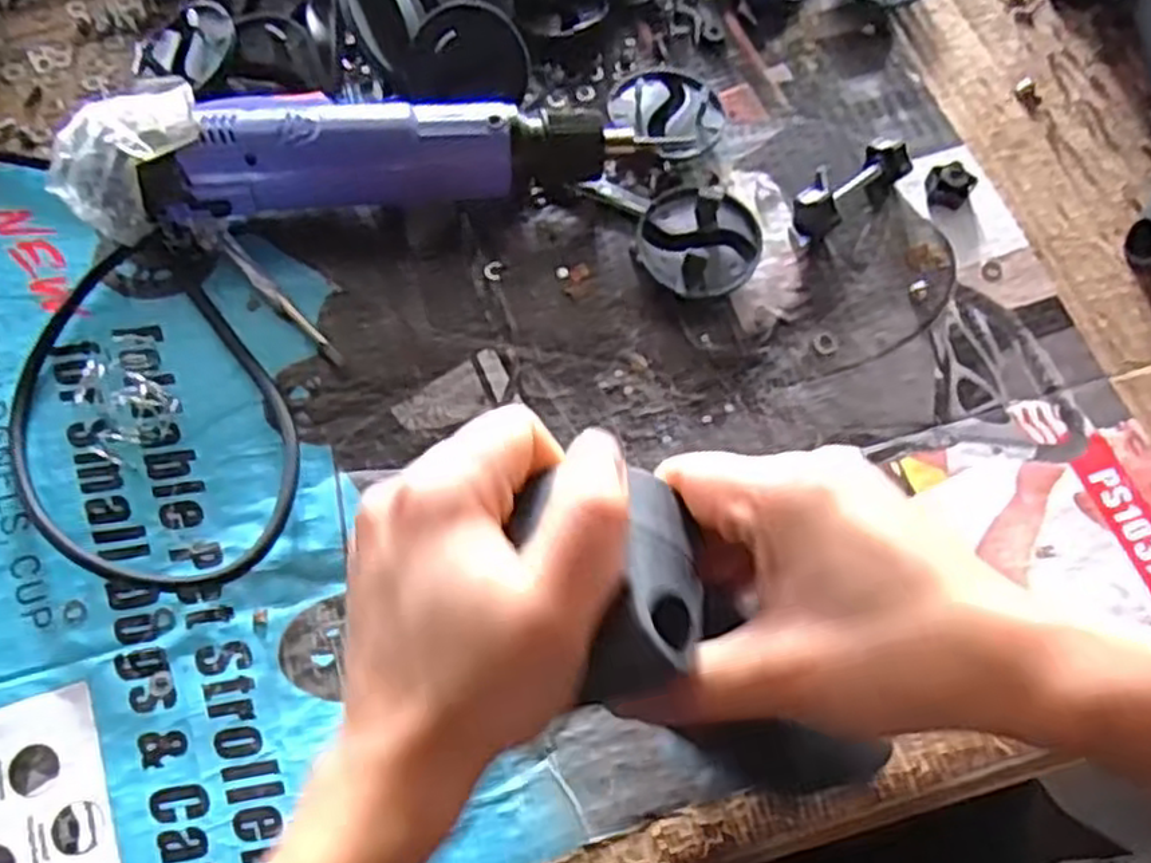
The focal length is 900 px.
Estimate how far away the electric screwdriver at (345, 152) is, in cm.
41.4
